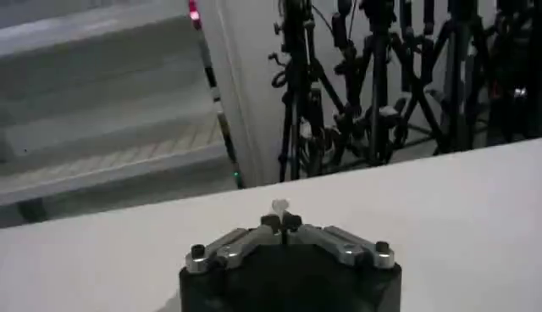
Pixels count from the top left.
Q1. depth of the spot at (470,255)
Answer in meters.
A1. 0.232

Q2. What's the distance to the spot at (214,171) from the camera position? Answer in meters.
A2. 1.160

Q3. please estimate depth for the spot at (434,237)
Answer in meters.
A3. 0.256

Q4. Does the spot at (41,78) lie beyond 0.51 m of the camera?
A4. yes

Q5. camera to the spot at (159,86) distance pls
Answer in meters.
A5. 1.054

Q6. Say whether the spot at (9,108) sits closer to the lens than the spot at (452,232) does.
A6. no

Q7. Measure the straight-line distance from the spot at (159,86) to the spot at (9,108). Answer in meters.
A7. 0.562

